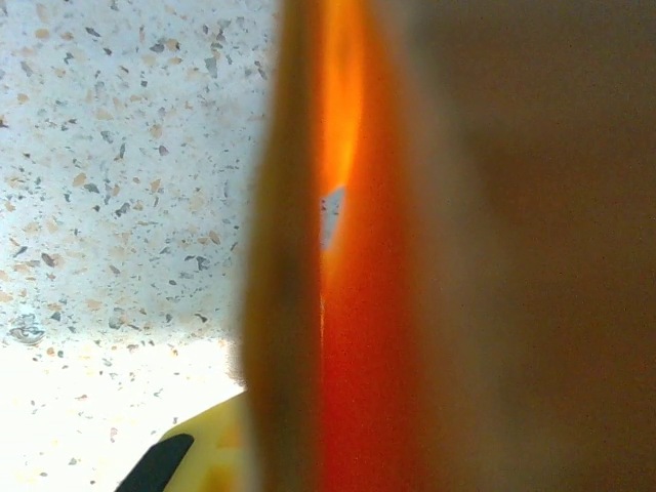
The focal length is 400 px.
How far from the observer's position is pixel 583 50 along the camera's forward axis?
0.10 metres

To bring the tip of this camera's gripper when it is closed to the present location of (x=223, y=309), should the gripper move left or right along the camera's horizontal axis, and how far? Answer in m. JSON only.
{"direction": "left", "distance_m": 0.029}

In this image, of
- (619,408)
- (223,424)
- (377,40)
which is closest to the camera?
(223,424)

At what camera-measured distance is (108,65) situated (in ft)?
0.29

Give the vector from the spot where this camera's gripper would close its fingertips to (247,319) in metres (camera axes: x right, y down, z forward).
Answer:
(-0.023, -0.015, 0.013)

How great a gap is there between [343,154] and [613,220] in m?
0.08

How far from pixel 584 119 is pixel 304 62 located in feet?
0.24

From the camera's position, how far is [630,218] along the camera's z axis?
10.8 cm

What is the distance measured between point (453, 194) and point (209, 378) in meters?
0.08

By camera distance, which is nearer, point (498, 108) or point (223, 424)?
point (223, 424)

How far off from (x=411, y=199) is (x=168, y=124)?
2.41 inches

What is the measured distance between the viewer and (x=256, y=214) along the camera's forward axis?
101 millimetres

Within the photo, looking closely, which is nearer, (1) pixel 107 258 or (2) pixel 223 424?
(2) pixel 223 424

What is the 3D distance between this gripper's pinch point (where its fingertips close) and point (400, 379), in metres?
0.03

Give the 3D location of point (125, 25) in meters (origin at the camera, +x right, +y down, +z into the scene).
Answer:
(-0.044, -0.048, 0.086)

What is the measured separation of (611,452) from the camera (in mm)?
116

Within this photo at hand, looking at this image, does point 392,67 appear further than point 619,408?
No

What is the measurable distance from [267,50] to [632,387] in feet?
0.44

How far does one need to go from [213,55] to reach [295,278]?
0.183ft

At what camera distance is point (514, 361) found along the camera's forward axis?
0.11 meters

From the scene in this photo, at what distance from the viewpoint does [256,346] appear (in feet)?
0.35

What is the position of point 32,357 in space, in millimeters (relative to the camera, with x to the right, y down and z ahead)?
(-76, 29, 102)

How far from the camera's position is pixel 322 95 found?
94mm

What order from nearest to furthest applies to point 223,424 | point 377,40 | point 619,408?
point 223,424
point 377,40
point 619,408

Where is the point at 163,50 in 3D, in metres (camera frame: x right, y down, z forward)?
(-0.037, -0.044, 0.089)

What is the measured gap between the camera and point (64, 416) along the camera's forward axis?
107 mm

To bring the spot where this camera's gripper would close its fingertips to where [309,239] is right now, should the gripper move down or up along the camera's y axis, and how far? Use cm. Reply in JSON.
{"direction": "up", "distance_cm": 3.6}
